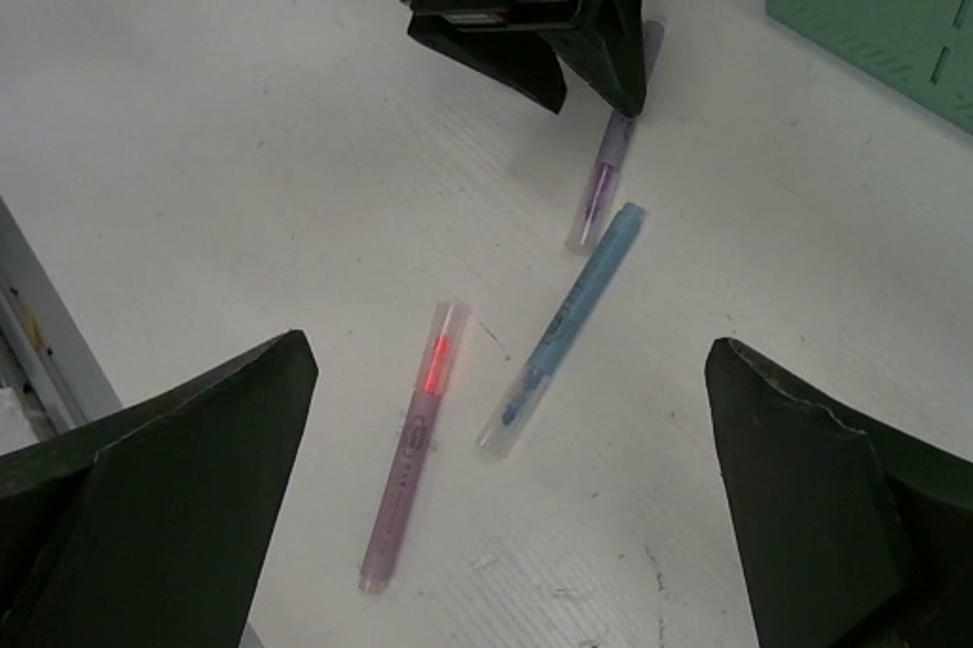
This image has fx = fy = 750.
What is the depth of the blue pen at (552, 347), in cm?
31.5
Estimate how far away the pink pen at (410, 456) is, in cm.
30.4
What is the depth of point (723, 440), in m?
0.140
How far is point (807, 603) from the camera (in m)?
0.098
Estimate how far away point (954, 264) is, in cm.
28.3
